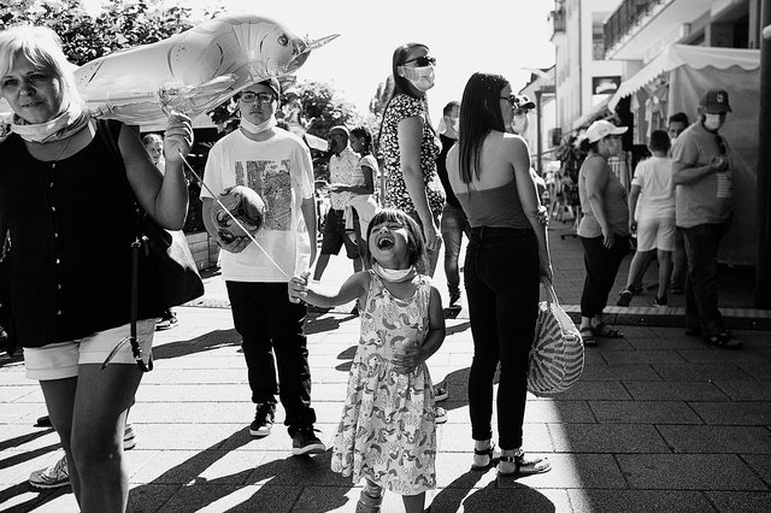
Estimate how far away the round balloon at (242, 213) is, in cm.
316.6
